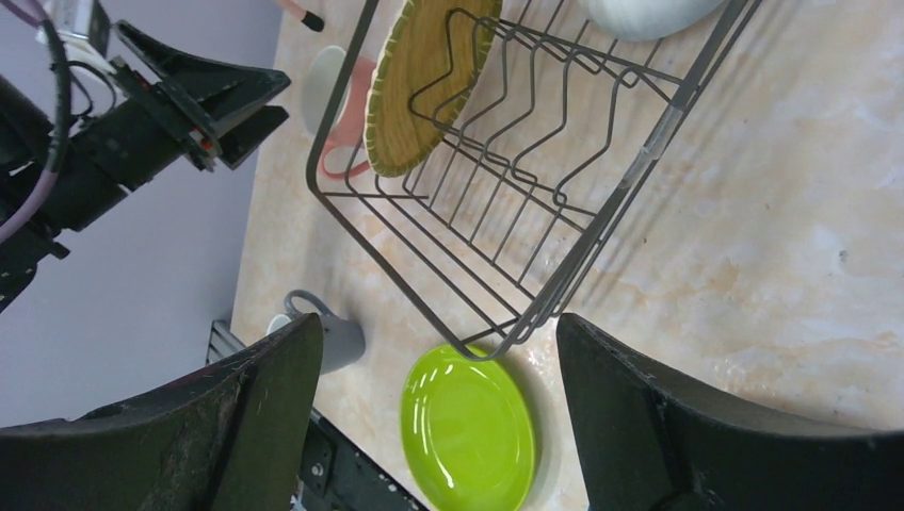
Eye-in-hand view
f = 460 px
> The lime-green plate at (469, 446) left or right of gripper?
right
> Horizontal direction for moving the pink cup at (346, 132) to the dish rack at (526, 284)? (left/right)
right
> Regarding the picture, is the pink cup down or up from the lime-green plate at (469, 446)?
up
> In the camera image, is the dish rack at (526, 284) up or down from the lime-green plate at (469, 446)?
up
